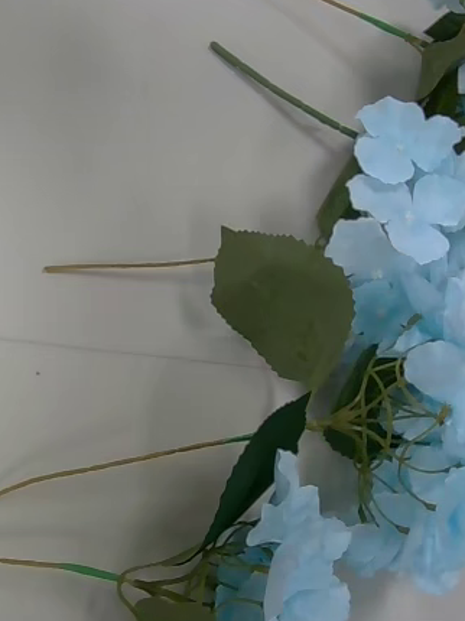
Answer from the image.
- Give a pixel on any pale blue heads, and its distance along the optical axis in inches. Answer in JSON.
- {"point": [422, 374], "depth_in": 11.3}
